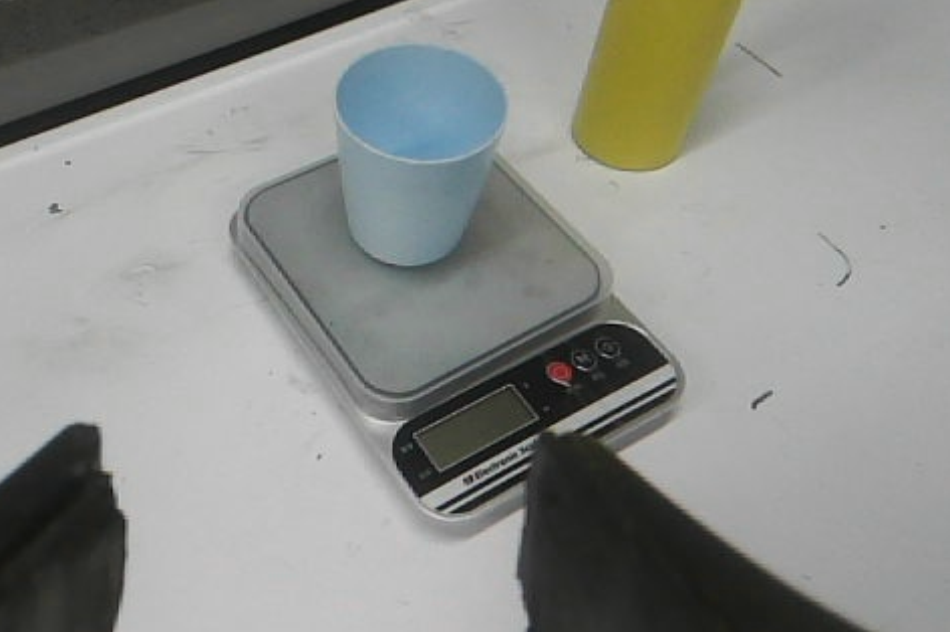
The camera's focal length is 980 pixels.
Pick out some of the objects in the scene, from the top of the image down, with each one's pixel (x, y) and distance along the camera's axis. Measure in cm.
light blue cup: [419, 127]; 46.9 cm
digital kitchen scale: [451, 367]; 43.7 cm

